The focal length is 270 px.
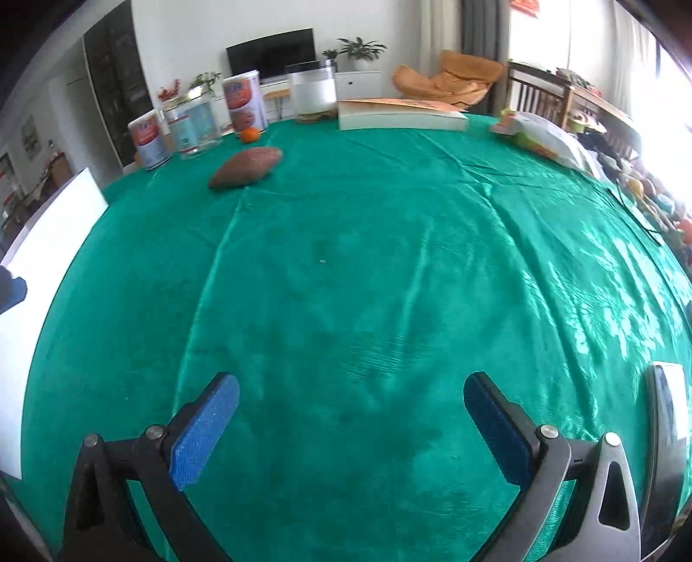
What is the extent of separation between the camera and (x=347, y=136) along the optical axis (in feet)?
1.07

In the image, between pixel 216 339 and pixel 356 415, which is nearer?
pixel 356 415

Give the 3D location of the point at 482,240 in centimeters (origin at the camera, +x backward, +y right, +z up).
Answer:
(-18.2, 10.1, 4.3)

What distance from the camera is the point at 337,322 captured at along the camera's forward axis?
5.88 inches

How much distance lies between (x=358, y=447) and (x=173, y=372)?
118 mm

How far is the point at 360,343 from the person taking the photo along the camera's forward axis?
0.14m

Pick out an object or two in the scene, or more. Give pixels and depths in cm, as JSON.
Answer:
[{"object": "flat white-and-orange book", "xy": [399, 115], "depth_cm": 32.8}, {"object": "green satin tablecloth", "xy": [368, 268], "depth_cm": 17.1}]

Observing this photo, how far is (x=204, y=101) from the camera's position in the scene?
1.015ft

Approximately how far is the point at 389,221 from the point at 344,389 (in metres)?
0.13

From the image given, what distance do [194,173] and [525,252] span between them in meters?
0.42

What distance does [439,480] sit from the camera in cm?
9.4

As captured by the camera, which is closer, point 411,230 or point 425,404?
point 425,404

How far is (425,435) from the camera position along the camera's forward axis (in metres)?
0.11

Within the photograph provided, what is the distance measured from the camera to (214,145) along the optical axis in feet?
1.23

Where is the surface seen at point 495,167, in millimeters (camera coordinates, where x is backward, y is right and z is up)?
(-259, 175, 157)

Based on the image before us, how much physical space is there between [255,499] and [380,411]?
0.08m

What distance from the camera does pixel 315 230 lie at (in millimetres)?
199

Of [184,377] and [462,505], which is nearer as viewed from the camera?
[462,505]
